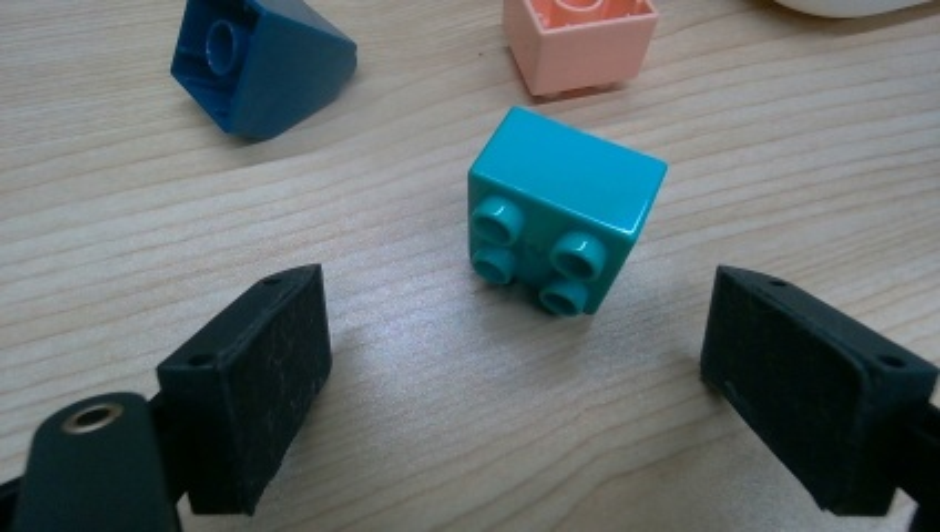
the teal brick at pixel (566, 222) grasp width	3.1 cm
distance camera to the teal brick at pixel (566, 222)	8.5 cm
